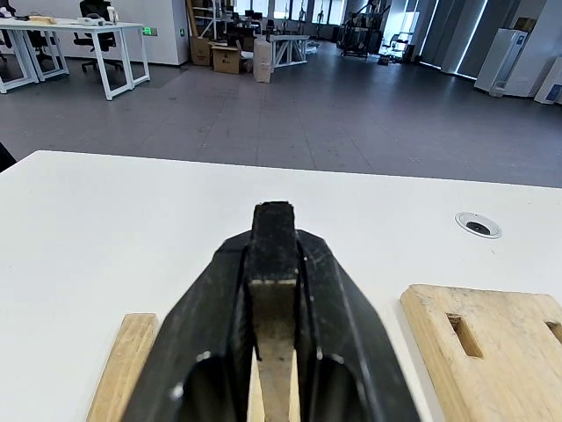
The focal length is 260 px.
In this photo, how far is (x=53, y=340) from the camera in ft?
0.666

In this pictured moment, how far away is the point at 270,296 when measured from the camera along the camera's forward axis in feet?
0.217

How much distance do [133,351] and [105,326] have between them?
44mm

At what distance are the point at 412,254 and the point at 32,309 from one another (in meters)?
0.382

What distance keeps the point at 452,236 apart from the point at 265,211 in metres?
0.359

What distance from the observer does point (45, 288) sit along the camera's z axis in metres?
0.238

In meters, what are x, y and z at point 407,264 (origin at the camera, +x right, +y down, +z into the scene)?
(0.147, 0.046, 0.307)

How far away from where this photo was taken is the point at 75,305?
0.229 metres

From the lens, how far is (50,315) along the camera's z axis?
21.9 cm

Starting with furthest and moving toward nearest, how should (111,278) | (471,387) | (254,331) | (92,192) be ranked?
(92,192), (111,278), (471,387), (254,331)

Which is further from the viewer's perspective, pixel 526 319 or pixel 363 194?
pixel 363 194

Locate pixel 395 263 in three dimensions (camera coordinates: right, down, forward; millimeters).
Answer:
(133, 45, 306)

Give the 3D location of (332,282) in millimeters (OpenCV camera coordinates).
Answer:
(13, 14, 66)

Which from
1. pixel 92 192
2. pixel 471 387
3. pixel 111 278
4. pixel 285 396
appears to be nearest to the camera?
pixel 285 396

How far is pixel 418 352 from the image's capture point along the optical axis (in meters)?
0.224

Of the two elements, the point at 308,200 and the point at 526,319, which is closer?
the point at 526,319

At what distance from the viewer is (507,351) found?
203mm

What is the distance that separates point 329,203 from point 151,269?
0.251 m

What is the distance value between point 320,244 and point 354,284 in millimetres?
17

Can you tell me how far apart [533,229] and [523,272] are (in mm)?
121

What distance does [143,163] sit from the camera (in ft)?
1.434

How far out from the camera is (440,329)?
0.698 feet

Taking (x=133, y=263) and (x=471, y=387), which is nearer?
(x=471, y=387)
